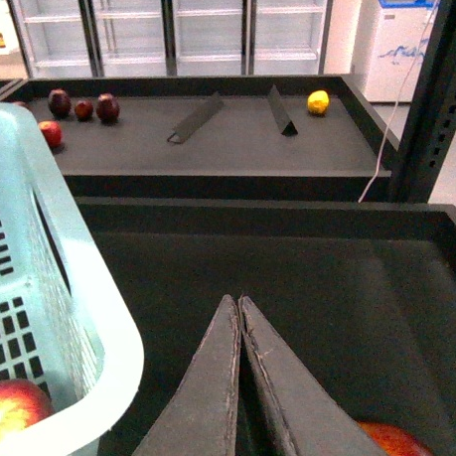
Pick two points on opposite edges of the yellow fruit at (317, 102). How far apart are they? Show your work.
True size: about 8.0 cm
Edge pixels: (317, 90), (317, 116)
Apparent size = 116 - 90 = 26 px
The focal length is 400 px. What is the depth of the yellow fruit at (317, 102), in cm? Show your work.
Depth = focal length * true size / apparent size = 400 * 8.0 / 26 = 123.1 cm
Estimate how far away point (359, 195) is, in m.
0.828
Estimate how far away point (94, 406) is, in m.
0.153
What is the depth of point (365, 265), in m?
0.712
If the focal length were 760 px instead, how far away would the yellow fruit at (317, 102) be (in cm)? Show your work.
Depth = focal length * true size / apparent size = 760 * 8.0 / 26 = 233.8 cm
